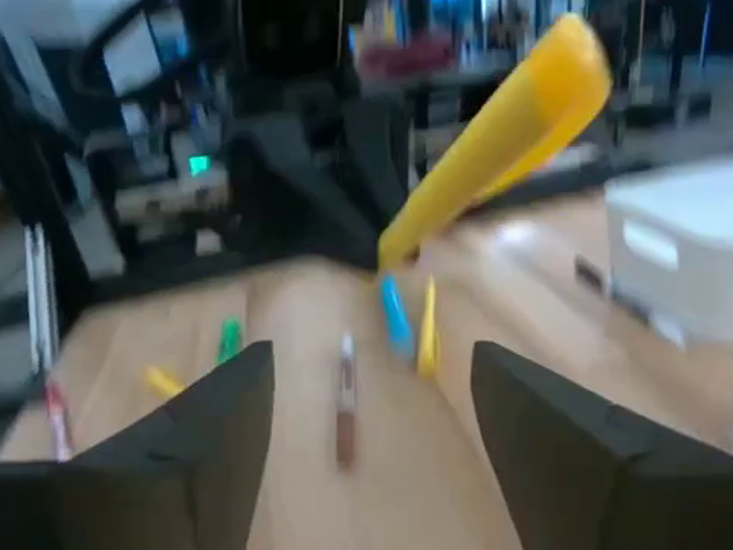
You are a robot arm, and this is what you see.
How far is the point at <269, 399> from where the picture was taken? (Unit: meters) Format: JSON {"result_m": 0.096}
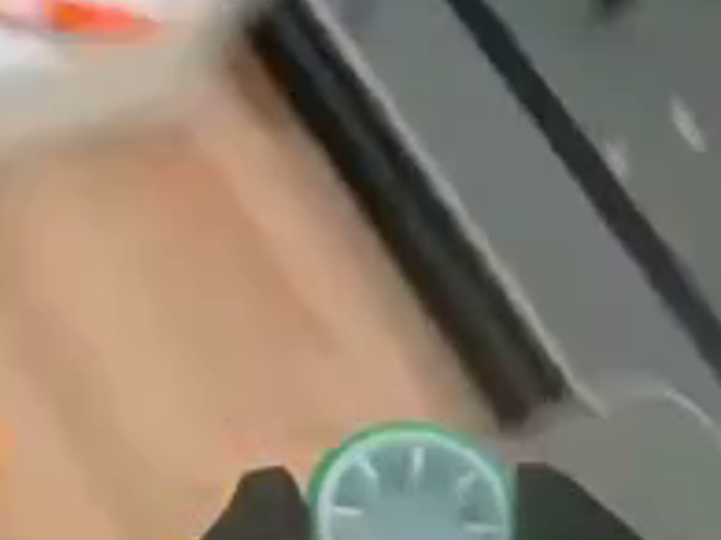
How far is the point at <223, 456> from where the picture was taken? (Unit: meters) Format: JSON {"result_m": 0.352}
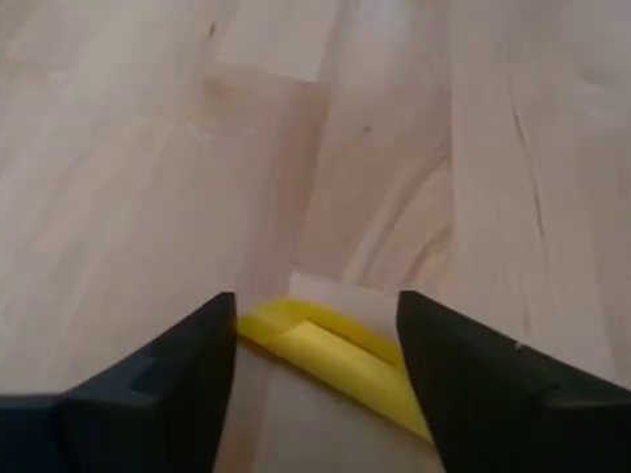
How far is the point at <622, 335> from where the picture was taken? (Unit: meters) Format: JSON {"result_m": 0.114}
